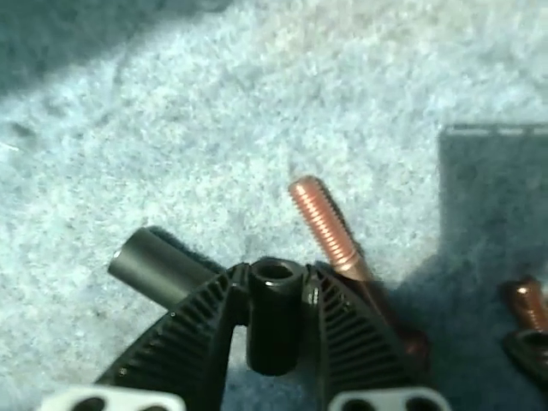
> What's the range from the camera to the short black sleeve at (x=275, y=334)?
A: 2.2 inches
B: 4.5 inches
B
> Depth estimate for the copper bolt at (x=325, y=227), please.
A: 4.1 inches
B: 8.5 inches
A
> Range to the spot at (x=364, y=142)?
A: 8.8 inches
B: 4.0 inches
B
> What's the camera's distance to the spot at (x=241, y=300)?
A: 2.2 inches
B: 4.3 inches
B
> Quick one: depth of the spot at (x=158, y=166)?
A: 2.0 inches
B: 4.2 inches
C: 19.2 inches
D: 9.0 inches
B
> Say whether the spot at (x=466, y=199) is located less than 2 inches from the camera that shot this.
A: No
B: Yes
A
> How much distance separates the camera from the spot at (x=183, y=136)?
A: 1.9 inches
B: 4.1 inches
B
